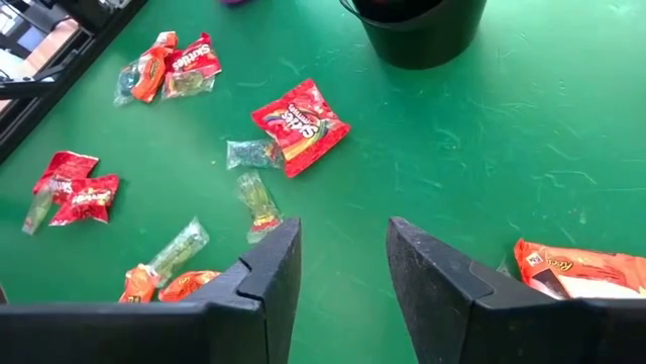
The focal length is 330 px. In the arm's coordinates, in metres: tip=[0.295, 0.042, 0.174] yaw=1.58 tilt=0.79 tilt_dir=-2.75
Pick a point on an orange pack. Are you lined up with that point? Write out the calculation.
Orange pack: at (584, 268)
Spot straight below the gripper: (412, 276)
Gap right in the image ≈ 0.117 m
Gap up in the image ≈ 0.001 m
Image right, in the arm's axes = (cos(yaw), sin(yaw)) = (cos(1.58), sin(1.58)) = (-0.009, 1.000)
Image up, in the arm's axes = (-sin(yaw), cos(yaw)) = (-1.000, -0.009)
Move = gap right · image right + gap up · image up = 0.117 · (-0.009, 1.000) + 0.001 · (-1.000, -0.009) = (-0.002, 0.117) m
Goal = tip + move = (0.295, 0.042) + (-0.002, 0.117) = (0.293, 0.159) m
Length of the move = √((-0.002)² + 0.117²) = 0.117 m
Lined up (within 0.02 m)? 0.117 ≥ 0.02, so no
